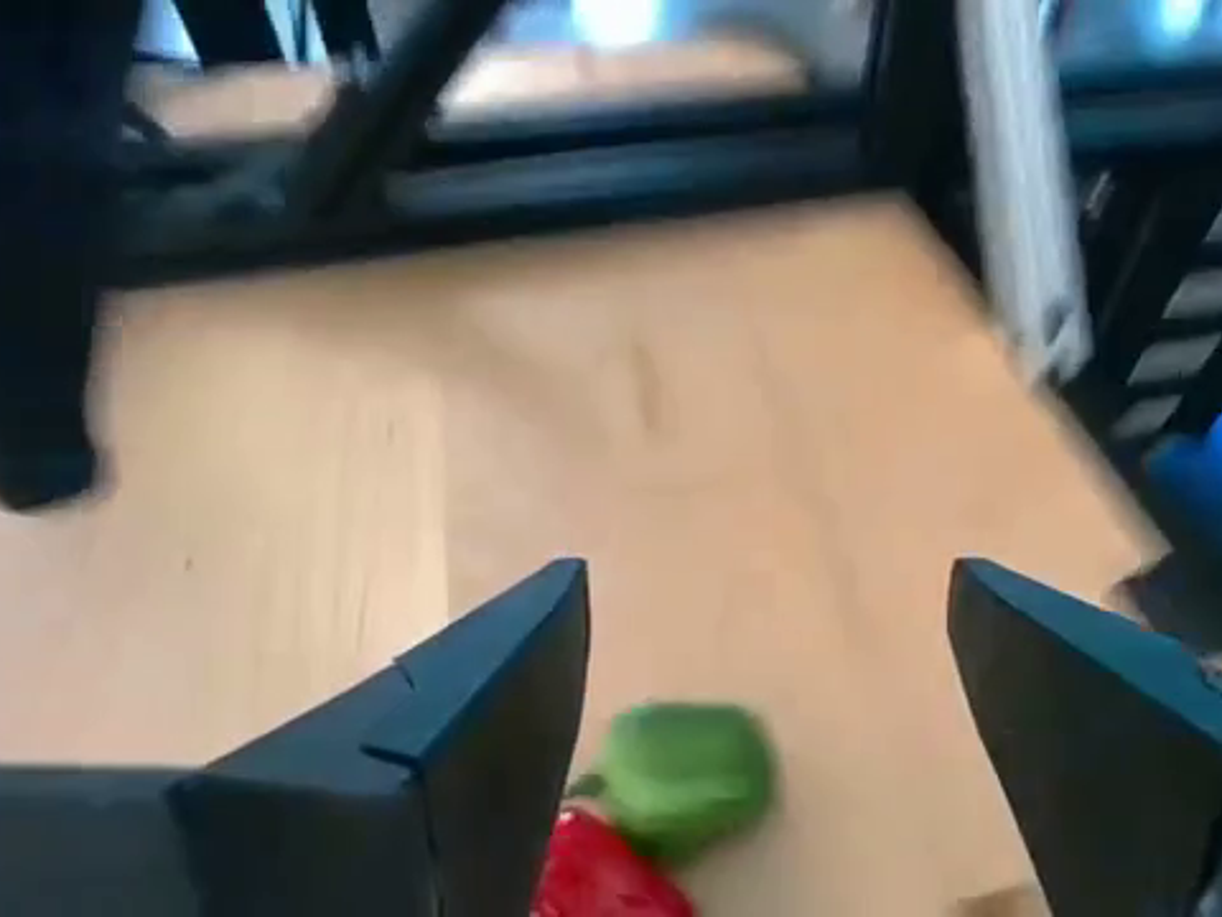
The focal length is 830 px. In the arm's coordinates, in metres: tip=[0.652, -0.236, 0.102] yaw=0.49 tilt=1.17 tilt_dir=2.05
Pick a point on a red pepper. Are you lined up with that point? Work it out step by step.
Red pepper: pixel (599, 880)
Going straight down, the gripper lands at: (747, 829)
Offset right in the image ≈ -0.026 m
Offset up in the image ≈ -0.011 m
Image right, in the arm's axes = (cos(yaw), sin(yaw)) = (cos(0.49), sin(0.49)) = (0.882, 0.471)
Image up, in the arm's axes = (-sin(yaw), cos(yaw)) = (-0.471, 0.882)
Move = offset right · image right + offset up · image up = -0.026 · (0.882, 0.471) + (-0.011) · (-0.471, 0.882) = (-0.018, -0.022) m
Target = tip + move = (0.652, -0.236) + (-0.018, -0.022) = (0.634, -0.258) m
Length of the move = √((-0.018)² + (-0.022)²) = 0.028 m
Lined up (within 0.02 m)? 0.028 ≥ 0.02, so no
